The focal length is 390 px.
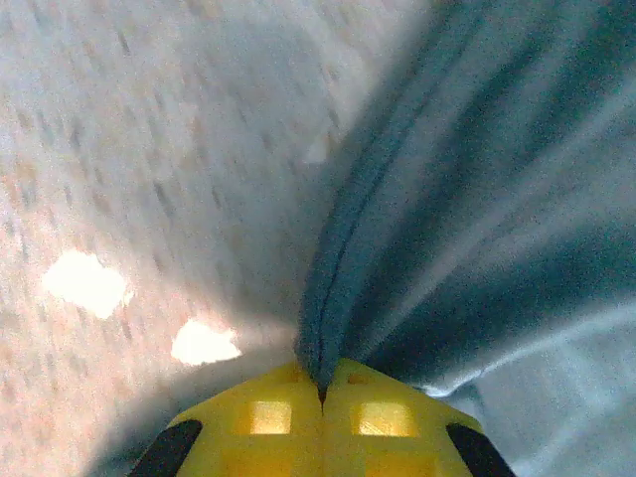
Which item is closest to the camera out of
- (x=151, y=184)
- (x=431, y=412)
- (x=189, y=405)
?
(x=431, y=412)

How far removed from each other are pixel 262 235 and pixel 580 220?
0.288ft

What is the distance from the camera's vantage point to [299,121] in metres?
0.087

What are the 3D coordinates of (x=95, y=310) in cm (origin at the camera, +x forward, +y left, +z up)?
(9.5, 5.5, -1.8)

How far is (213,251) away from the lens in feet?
0.311

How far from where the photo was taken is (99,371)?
3.99 inches

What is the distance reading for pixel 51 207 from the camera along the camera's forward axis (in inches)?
3.34

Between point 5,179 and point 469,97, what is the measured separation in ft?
0.344

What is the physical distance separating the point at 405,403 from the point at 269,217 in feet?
0.166

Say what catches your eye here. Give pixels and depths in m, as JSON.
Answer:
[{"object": "blue-grey cloth", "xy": [477, 179], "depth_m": 0.096}]

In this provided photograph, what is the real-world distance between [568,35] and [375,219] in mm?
62

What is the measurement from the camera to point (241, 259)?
97mm

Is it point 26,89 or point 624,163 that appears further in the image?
point 624,163

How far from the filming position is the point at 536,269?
0.110 meters

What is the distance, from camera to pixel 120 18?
0.075m

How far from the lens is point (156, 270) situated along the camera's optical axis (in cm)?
9.4

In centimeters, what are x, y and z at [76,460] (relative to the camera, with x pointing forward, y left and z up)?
(11.0, 7.0, -6.4)

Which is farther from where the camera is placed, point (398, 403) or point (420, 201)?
point (420, 201)
